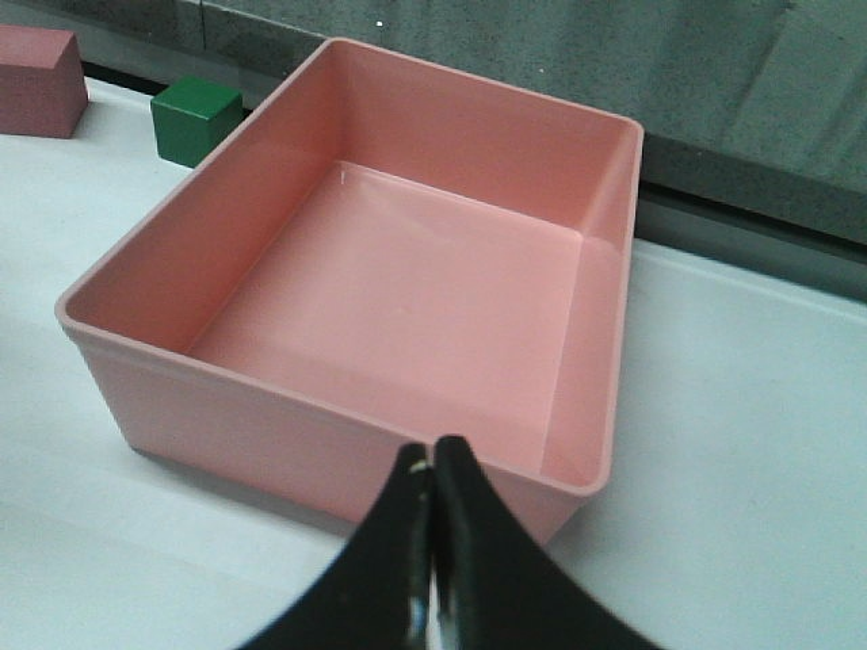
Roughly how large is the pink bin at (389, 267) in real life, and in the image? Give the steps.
Physical size ≈ 23.8 cm
Edge pixels: (142, 221), (619, 356)
Size in pixels = √((619 - 142)² + (356 - 221)²) = 496 px
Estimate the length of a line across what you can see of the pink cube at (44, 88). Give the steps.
Physical size ≈ 8.0 cm
Edge pixels: (44, 29), (44, 136)
Size in pixels = 136 - 29 = 107 px
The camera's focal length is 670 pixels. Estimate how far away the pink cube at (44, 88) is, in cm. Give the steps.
Depth = focal length · physical size / size in pixels = 670 · 8.0 / 107 = 50.1 cm
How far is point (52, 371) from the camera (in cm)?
37.4
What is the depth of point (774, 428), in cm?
43.2
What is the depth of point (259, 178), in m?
0.42
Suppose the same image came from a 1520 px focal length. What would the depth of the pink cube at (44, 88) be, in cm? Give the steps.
Depth = focal length · physical size / size in pixels = 1520 · 8.0 / 107 = 113.6 cm
